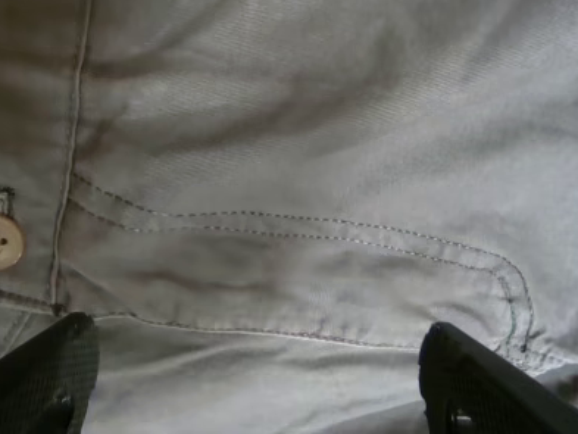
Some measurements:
The distance from the gripper fingertips to the grey cloth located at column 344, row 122 is what, in centimetres?
Answer: Approximately 7.9 centimetres
